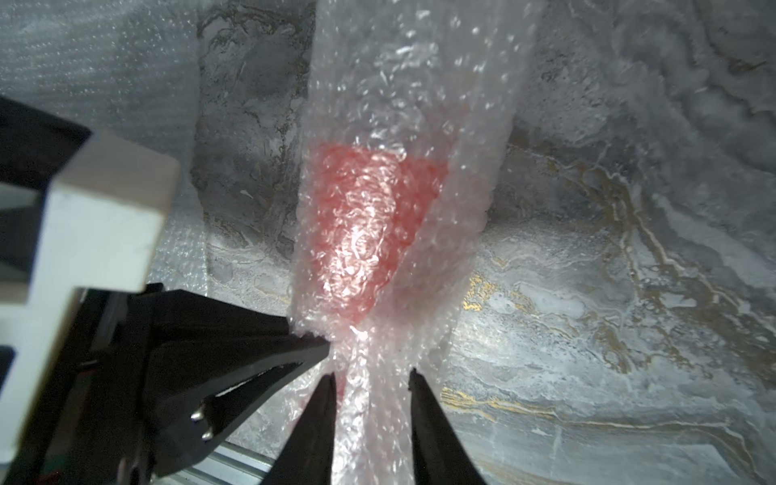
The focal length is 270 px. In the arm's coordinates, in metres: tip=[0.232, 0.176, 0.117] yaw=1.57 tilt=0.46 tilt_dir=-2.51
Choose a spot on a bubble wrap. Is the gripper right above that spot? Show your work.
Bubble wrap: pixel (98, 61)
Going straight down, the gripper lands at: (423, 298)
Error right in the image ≈ -0.325 m
Error up in the image ≈ 0.197 m
Image right, in the arm's axes = (cos(yaw), sin(yaw)) = (cos(1.57), sin(1.57)) = (0.001, 1.000)
Image up, in the arm's axes = (-sin(yaw), cos(yaw)) = (-1.000, 0.001)
Move = error right · image right + error up · image up = -0.325 · (0.001, 1.000) + 0.197 · (-1.000, 0.001) = (-0.197, -0.325) m
Target = tip + move = (0.232, 0.176) + (-0.197, -0.325) = (0.035, -0.149) m
Length of the move = √((-0.197)² + (-0.325)²) = 0.380 m
Lined up (within 0.02 m)? 0.380 ≥ 0.02, so no
